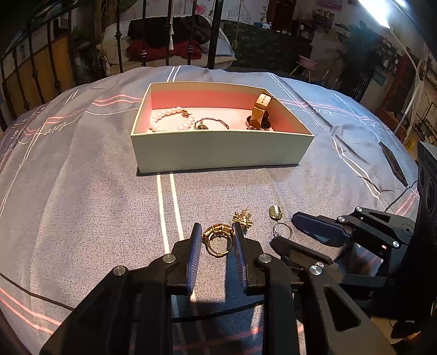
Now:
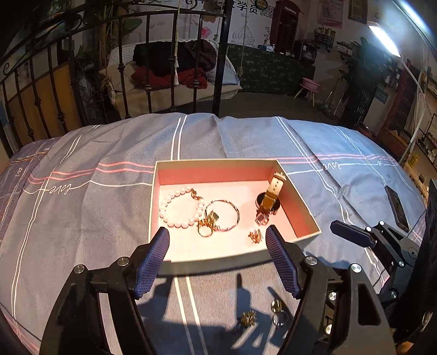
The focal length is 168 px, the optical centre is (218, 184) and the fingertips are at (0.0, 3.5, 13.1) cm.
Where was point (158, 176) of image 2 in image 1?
[151, 98]
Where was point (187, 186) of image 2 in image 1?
[178, 107]
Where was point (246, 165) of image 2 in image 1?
[235, 91]
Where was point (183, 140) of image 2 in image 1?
[177, 81]
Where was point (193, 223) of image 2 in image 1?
[181, 129]
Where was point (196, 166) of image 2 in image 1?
[188, 89]
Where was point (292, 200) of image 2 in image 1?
[281, 115]
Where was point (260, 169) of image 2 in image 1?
[249, 97]
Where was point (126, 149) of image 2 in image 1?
[121, 88]
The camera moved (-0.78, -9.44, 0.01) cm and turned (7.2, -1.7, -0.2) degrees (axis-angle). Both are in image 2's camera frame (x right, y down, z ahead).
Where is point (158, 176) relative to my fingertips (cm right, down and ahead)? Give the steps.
In image 1: (151, 98)
Lens distortion: too large to triangulate
Estimated depth ≈ 24.8 cm
Right of the camera ≈ -9.2 cm
Down from the camera ≈ -1.1 cm
Offset = (right, down, depth) − fingertips = (-9.2, -1.1, 24.8) − (0.0, 3.5, 13.1) = (-9.2, -4.6, 11.7) cm
Would the fingertips close on that exact spot? no
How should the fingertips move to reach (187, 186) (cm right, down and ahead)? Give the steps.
In image 1: (178, 107)
Lens distortion: too large to triangulate
Estimated depth ≈ 26.6 cm
Right of the camera = (x − centre x) × depth / focal length = (187 − 218) × 26.6 / 168 = -4.9 cm
Down from the camera = (y − centre y) × depth / focal length = (186 − 184) × 26.6 / 168 = 0.3 cm
Offset = (right, down, depth) − fingertips = (-4.9, 0.3, 26.6) − (0.0, 3.5, 13.1) = (-4.9, -3.2, 13.5) cm
Would the fingertips close on that exact spot? no
